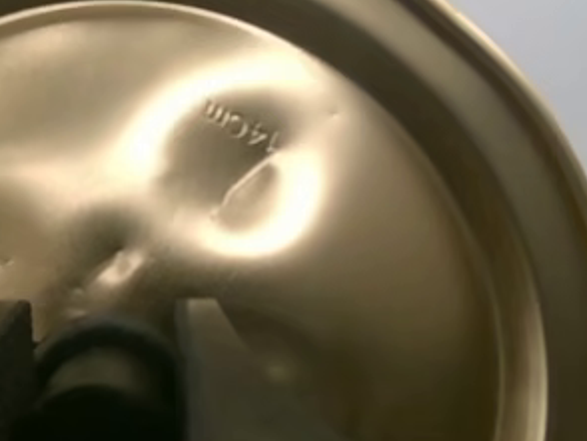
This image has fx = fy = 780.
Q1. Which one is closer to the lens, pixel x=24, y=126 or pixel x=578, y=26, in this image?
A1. pixel x=24, y=126

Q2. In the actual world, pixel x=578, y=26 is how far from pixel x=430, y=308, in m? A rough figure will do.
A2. 0.51

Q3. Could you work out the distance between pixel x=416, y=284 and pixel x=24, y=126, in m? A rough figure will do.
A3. 0.07

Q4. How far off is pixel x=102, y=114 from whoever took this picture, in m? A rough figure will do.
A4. 0.13

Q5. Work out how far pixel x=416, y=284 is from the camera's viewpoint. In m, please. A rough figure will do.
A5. 0.14

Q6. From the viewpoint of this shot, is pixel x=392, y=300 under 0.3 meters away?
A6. Yep.

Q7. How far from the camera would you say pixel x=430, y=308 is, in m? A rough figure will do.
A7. 0.15

